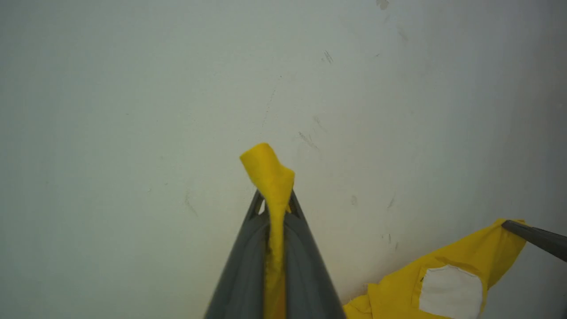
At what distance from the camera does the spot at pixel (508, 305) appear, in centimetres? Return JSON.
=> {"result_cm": 40.7}
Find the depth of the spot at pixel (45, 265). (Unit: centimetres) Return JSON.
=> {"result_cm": 19.5}
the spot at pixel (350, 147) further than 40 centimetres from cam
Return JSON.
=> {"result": false}
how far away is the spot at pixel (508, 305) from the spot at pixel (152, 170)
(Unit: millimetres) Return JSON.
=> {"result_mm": 678}
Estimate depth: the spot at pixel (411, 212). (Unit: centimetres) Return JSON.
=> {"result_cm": 30.6}
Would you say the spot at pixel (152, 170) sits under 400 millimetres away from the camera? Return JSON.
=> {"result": true}
